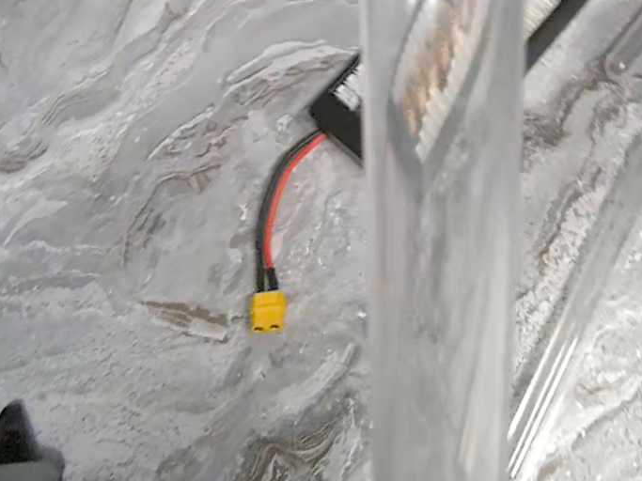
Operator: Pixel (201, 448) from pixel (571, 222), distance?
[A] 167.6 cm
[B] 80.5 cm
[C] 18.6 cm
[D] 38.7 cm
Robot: C
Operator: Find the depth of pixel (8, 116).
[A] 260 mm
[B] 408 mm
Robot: B
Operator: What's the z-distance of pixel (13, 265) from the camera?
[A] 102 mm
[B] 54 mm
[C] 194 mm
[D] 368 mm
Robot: D
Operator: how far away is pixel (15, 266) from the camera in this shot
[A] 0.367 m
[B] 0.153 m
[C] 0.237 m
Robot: A
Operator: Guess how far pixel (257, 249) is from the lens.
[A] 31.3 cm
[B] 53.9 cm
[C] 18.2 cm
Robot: A
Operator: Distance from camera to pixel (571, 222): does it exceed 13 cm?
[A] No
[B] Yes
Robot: B
